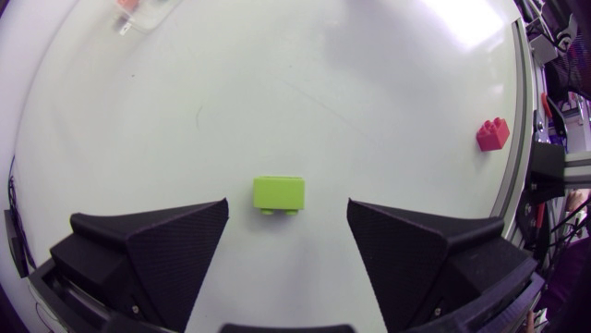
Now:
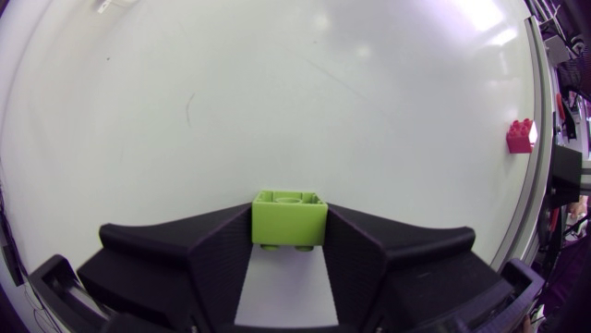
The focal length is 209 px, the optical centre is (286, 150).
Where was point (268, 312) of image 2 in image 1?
[253, 280]
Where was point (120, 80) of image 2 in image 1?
[144, 93]
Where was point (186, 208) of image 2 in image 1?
[194, 190]
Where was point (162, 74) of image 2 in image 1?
[179, 91]
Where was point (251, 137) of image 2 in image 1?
[242, 137]
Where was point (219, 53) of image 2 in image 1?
[220, 76]
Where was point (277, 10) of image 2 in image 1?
[263, 42]
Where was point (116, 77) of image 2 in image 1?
[141, 91]
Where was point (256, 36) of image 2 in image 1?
[247, 63]
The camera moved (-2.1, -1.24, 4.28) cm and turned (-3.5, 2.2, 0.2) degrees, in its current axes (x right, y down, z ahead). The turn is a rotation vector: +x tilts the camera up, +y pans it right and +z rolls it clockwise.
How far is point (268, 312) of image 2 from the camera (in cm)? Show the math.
Match in image 1: (253, 280)
Lens distortion: too large to triangulate
Depth by eye ≈ 11.4 cm
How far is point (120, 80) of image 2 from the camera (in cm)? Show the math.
Match in image 1: (144, 93)
Lens distortion: too large to triangulate
Depth by eye ≈ 11.6 cm
